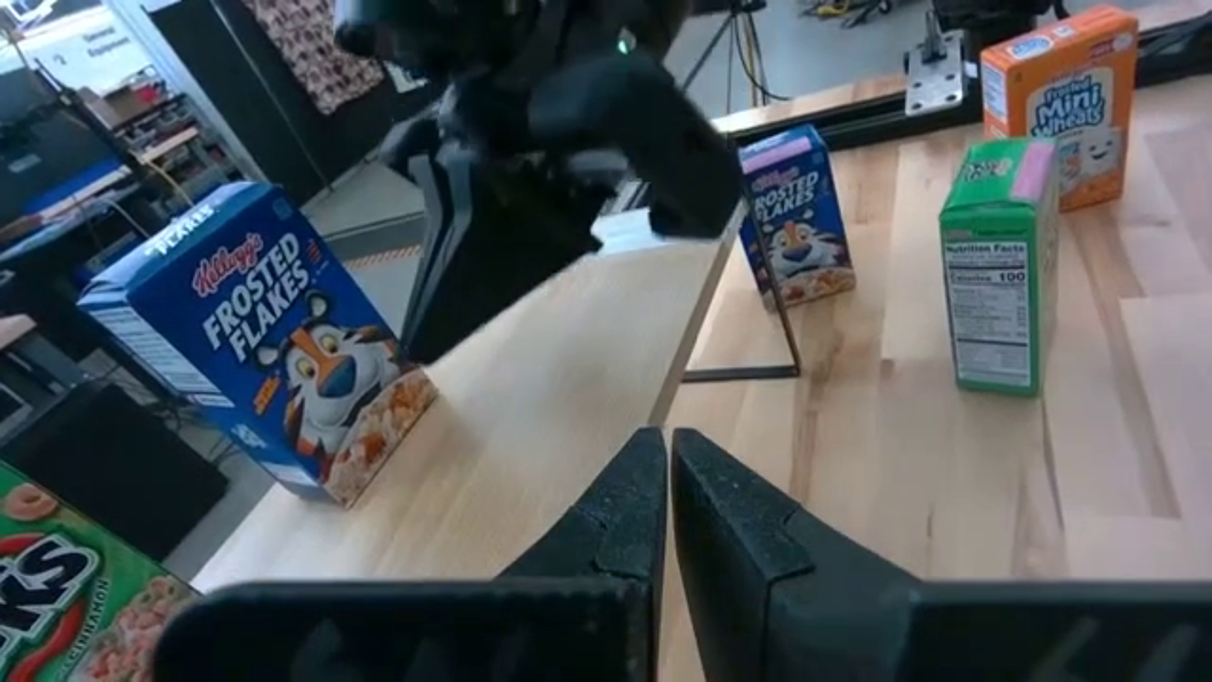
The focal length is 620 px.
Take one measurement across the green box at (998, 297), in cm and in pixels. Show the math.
Physical size ≈ 13.6 cm
Opposite edges: (998, 141), (998, 391)
Size in pixels = 391 - 141 = 250 px
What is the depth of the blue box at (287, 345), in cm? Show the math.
Physical size ≈ 12.5 cm
Opposite edges: (162, 232), (396, 444)
Size in pixels = sqrt((396 - 162)^2 + (444 - 232)^2) = 316 px
Depth = focal length * physical size / size in pixels = 620 * 12.5 / 316 = 24.5 cm
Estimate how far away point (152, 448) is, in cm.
207.6
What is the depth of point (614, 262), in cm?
33.9
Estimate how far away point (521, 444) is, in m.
0.25
